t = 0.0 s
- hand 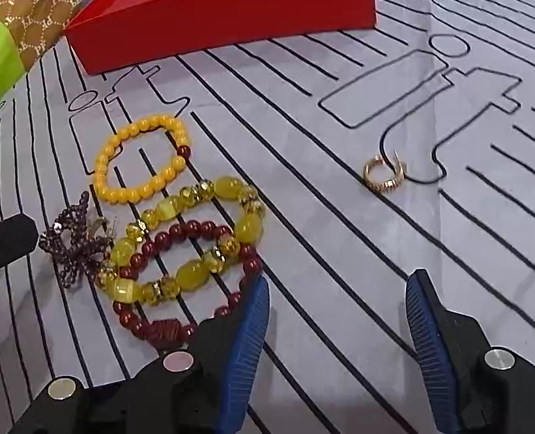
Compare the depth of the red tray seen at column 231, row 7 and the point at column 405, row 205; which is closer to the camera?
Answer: The point at column 405, row 205.
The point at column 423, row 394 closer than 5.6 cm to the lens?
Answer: No.
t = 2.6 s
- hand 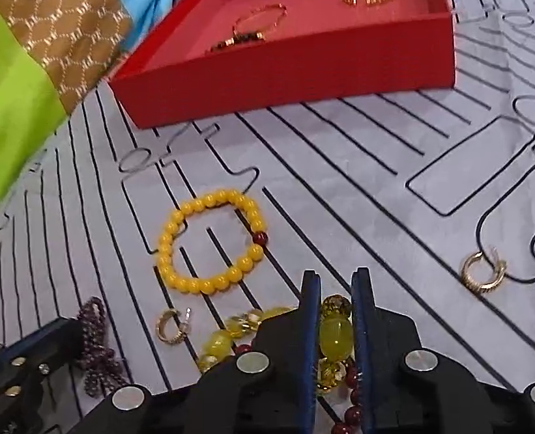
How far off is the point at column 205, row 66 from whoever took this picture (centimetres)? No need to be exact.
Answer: 25 cm.
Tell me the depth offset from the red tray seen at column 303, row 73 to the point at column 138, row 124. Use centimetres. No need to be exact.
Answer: 7 cm.
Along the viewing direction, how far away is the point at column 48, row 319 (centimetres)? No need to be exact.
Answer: 22 cm.
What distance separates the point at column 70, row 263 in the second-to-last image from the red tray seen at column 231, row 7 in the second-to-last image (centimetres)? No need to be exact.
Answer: 18 cm.
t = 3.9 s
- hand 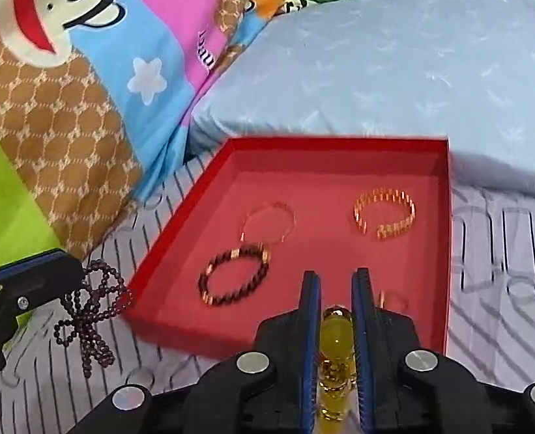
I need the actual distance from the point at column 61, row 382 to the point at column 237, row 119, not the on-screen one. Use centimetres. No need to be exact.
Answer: 37 cm.
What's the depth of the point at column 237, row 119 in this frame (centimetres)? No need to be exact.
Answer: 51 cm.
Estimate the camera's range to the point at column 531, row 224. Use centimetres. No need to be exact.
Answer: 31 cm.
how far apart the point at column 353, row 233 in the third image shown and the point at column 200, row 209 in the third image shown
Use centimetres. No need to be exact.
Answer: 15 cm.
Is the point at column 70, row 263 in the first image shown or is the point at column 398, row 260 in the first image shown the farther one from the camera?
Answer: The point at column 70, row 263 in the first image shown.
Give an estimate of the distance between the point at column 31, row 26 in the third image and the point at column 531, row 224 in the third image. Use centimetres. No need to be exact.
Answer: 59 cm.
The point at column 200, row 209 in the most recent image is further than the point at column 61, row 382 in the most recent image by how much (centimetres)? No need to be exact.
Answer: 10 cm.
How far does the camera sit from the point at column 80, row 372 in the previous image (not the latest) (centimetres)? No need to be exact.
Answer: 19 cm.
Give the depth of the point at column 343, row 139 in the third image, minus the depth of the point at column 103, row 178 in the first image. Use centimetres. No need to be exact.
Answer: 18 cm.
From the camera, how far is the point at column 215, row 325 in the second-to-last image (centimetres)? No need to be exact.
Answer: 18 cm.
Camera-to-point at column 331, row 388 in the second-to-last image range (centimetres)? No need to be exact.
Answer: 14 cm.
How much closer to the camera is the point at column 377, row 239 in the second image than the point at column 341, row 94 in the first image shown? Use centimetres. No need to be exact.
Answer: 3 cm.
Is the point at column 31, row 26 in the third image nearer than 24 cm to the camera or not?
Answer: No.
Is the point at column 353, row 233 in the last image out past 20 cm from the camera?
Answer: Yes.
